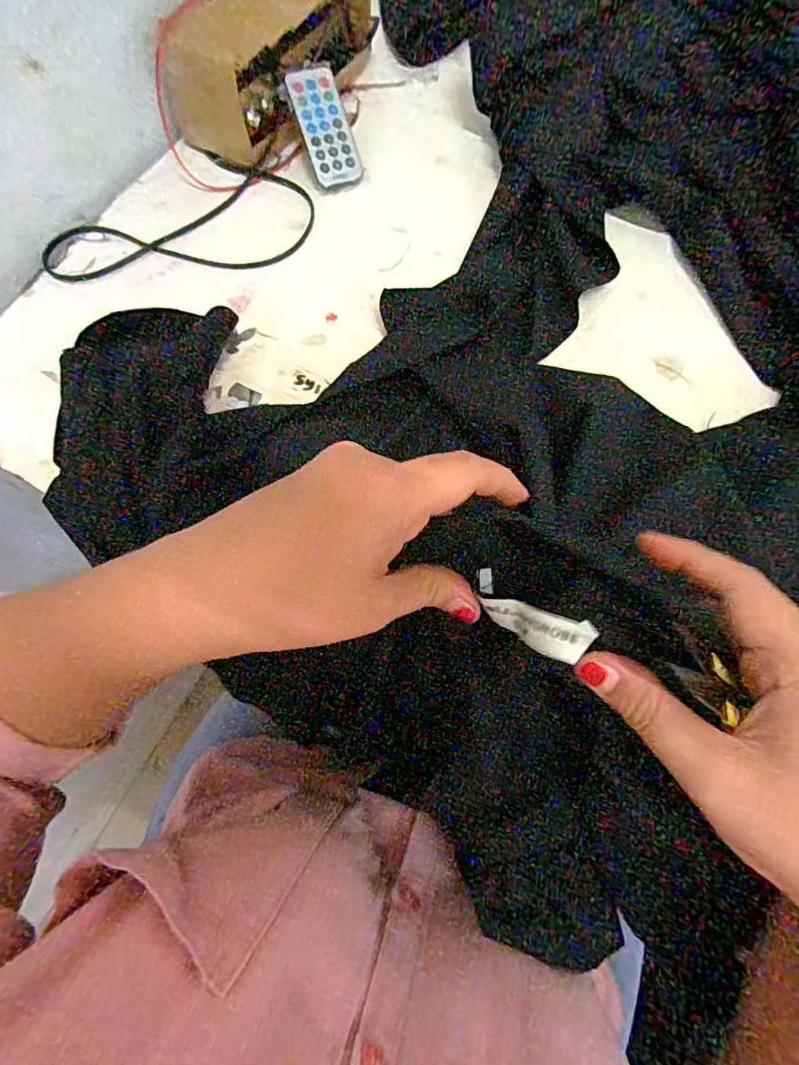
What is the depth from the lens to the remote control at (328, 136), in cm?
41.5
